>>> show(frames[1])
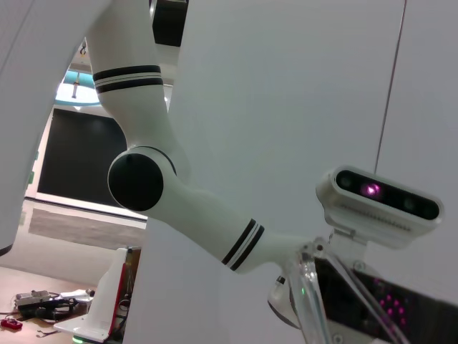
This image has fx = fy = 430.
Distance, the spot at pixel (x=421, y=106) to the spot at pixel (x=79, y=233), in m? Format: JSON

{"result_m": 4.73}

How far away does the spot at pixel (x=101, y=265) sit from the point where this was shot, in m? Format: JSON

{"result_m": 4.12}

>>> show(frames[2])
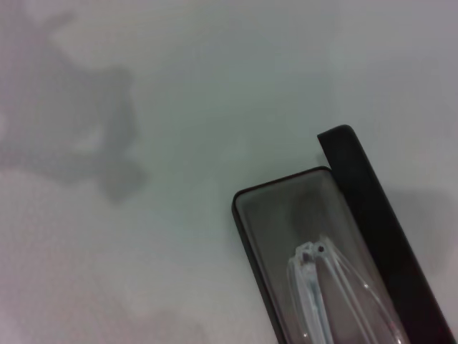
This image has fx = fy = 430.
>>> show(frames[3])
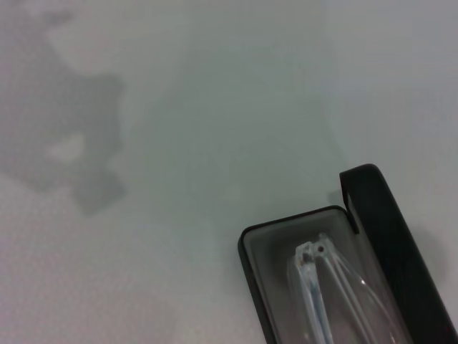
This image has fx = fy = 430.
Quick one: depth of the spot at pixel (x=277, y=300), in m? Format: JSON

{"result_m": 0.22}

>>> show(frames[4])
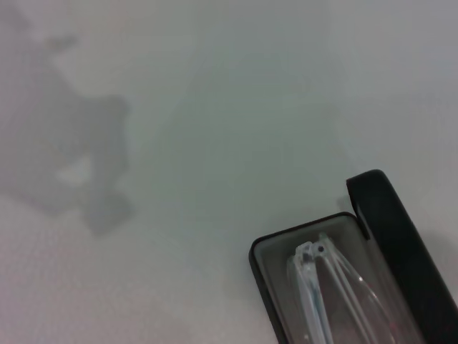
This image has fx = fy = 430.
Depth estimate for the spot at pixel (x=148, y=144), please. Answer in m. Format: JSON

{"result_m": 0.27}

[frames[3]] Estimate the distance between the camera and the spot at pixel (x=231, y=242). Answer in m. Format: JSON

{"result_m": 0.24}

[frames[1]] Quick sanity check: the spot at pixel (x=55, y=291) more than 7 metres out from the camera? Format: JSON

{"result": false}

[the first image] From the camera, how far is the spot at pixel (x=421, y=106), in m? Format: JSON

{"result_m": 0.76}

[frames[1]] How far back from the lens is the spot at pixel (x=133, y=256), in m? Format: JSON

{"result_m": 2.34}

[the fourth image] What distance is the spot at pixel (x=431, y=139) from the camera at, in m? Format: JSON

{"result_m": 0.30}

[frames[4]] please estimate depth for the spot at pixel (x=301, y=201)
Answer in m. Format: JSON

{"result_m": 0.26}

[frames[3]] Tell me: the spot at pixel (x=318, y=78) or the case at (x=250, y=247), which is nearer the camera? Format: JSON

{"result": "case at (x=250, y=247)"}

